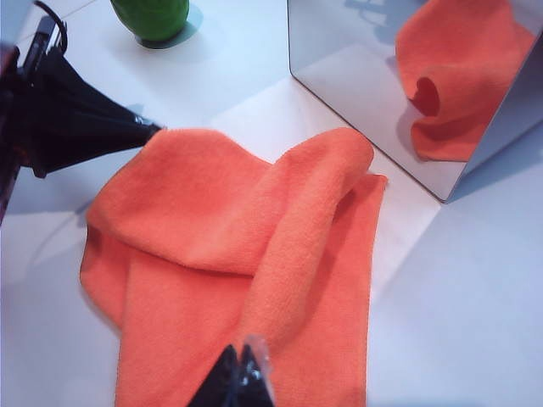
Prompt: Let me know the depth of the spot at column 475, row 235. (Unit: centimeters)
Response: Approximately 27.8 centimeters.

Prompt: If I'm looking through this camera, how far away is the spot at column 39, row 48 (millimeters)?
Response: Approximately 257 millimeters.

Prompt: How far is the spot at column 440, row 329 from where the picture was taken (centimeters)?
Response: Approximately 25.1 centimeters.

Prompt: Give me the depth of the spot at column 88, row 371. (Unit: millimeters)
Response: Approximately 267 millimeters.

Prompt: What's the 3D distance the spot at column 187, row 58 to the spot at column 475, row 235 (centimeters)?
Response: Approximately 32.9 centimeters.

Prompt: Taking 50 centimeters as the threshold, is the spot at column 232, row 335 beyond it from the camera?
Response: No.

